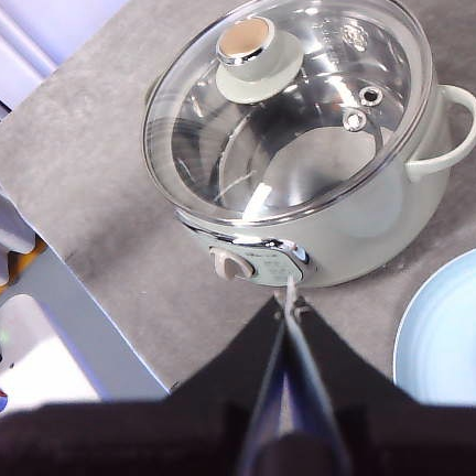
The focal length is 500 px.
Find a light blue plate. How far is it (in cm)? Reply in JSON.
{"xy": [463, 321], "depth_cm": 38.4}
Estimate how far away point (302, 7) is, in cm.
44.3
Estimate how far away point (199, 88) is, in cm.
44.6
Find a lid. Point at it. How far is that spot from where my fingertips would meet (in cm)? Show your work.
Where the fingertips would meet: at (287, 305), depth ≈ 13.4 cm
Lid: at (287, 104), depth ≈ 49.0 cm
Ahead = object depth - fingertip depth = 49.0 - 13.4 = 35.6 cm
Right of the fingertips ≈ 0.0 cm
Down from the fingertips ≈ -13.1 cm
Total distance = √(ahead² + right² + down²) = √(35.6² + 0.0² + (-13.1)²) = 37.9 cm
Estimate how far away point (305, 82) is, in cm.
47.7
